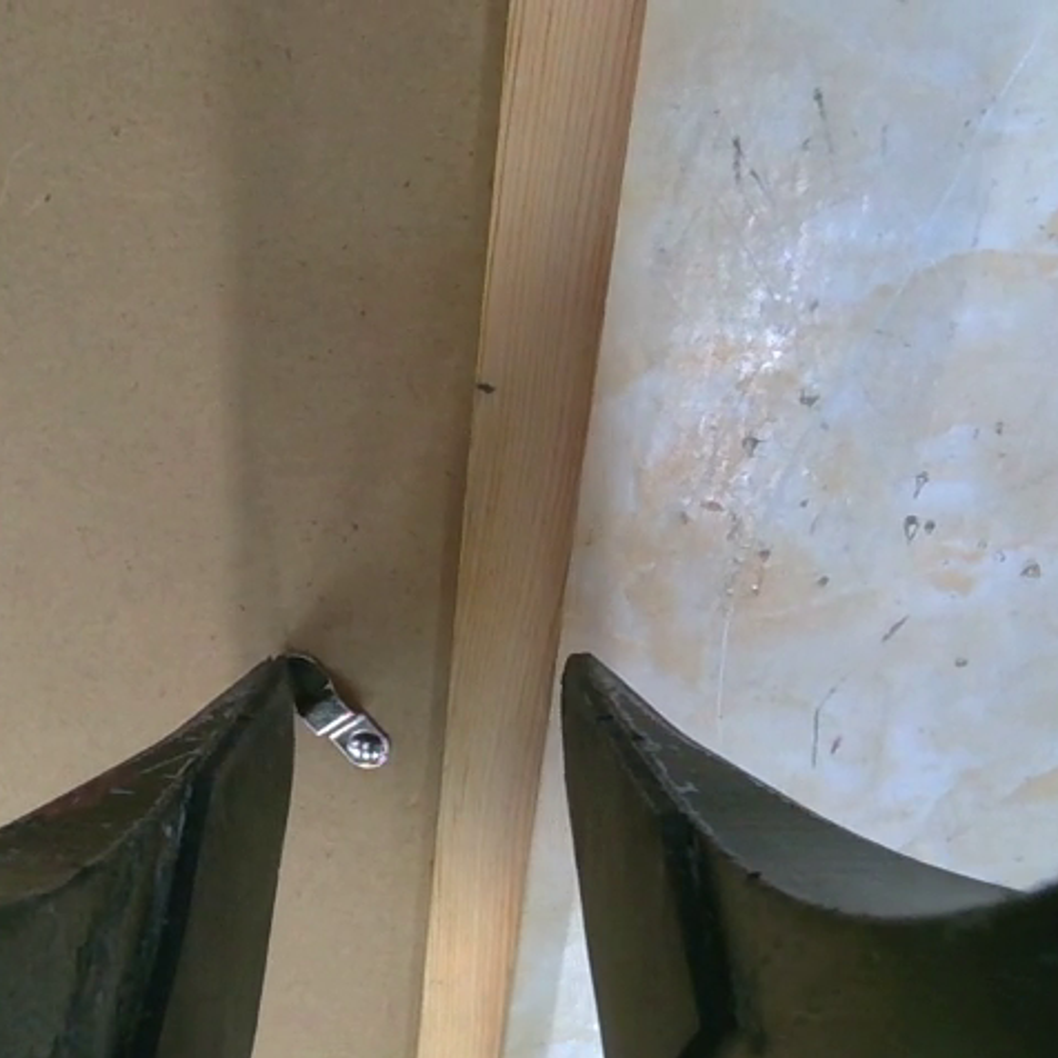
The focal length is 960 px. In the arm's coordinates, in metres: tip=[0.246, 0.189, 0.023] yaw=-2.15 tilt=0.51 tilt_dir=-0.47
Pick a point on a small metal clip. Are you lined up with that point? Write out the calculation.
Small metal clip: pixel (336, 721)
Where the gripper would land: (429, 651)
Offset right in the image: about -0.015 m
Offset up in the image: about -0.012 m
Image right, in the arm's axes = (cos(yaw), sin(yaw)) = (cos(-2.15), sin(-2.15)) = (-0.547, -0.837)
Image up, in the arm's axes = (-sin(yaw), cos(yaw)) = (0.837, -0.547)
Move = offset right * image right + offset up * image up = -0.015 * (-0.547, -0.837) + (-0.012) * (0.837, -0.547) = (-0.002, 0.019) m
Goal = tip + move = (0.246, 0.189) + (-0.002, 0.019) = (0.244, 0.208) m
Distance to move = sqrt((-0.002)^2 + 0.019^2) = 0.019 m
Lined up (within 0.02 m)? 0.019 < 0.02, so yes
